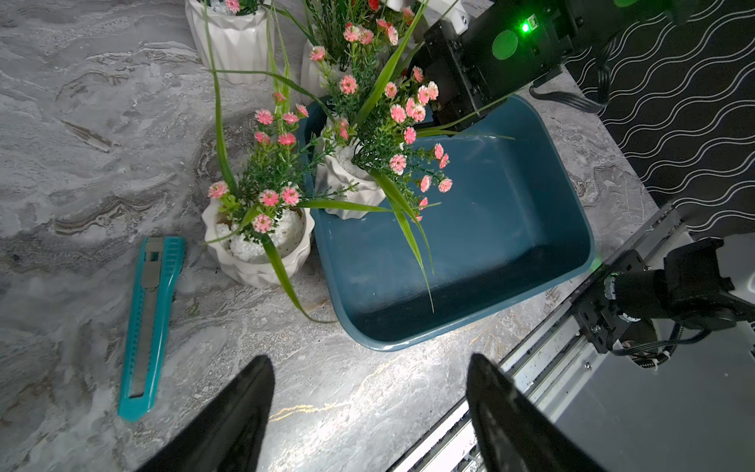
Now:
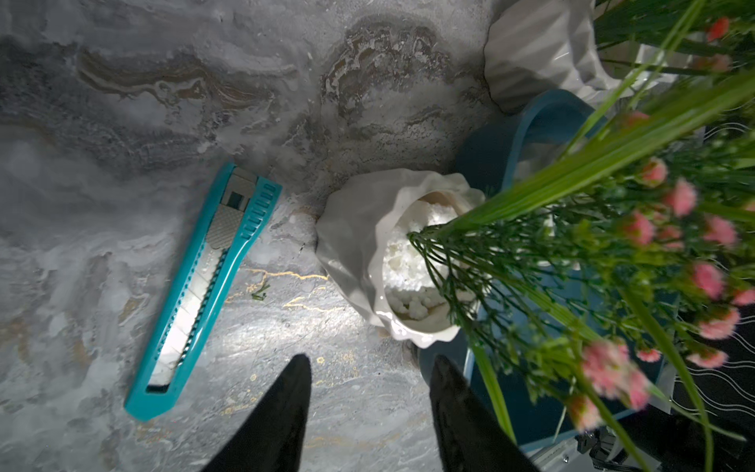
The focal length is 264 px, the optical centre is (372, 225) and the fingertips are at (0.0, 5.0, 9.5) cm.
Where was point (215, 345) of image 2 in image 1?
[174, 357]
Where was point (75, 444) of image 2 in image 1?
[94, 455]
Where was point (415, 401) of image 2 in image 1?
[366, 355]
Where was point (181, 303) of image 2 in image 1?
[139, 332]
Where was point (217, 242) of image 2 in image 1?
[149, 285]
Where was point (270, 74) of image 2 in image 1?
[160, 184]
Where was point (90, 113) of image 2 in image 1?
[65, 248]
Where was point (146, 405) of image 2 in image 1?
[131, 408]
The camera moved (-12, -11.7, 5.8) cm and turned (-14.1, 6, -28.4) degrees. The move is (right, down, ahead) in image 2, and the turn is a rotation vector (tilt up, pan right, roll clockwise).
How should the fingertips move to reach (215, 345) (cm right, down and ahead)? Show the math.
In image 1: (174, 357)
Lens distortion: small
Corrected for the turn = (174, 357) rotated by (14.1, -6, 28.4) degrees = (112, 176)
Shift in y = 176 - 345 = -169 px
Pixels from centre = 176 - 225 = -49 px
Depth = (focal length * move down - pixels from centre * move ahead) / shift = (264 * (-11.7) - (-49) * 5.8) / (-169) = (-3088.8 - (-284.2)) / (-169) = -2804.6 / (-169) = 16.6 cm
Right of the camera: about -9.9 cm
Down from the camera: about 7.1 cm
From the fingertips = (right, down, depth) - fingertips = (-9.9, 7.1, 16.6) - (0.0, 5.0, 9.5) = (-9.9, 2.1, 7.1) cm
Between the fingers? no
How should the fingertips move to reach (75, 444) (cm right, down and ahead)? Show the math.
In image 1: (94, 455)
Lens distortion: small
Corrected for the turn = (94, 455) rotated by (14.1, -6, 28.4) degrees = (0, 225)
Shift in y = 225 - 444 = -219 px
Pixels from centre = 225 - 225 = 0 px
Depth = (focal length * move down - pixels from centre * move ahead) / shift = (264 * (-11.7) - 0 * 5.8) / (-219) = (-3088.8 - 0) / (-219) = -3088.8 / (-219) = 14.1 cm
Right of the camera: about -15.9 cm
Down from the camera: about 11.0 cm
From the fingertips = (right, down, depth) - fingertips = (-15.9, 11.0, 14.1) - (0.0, 5.0, 9.5) = (-15.9, 6.0, 4.6) cm
Between the fingers? no
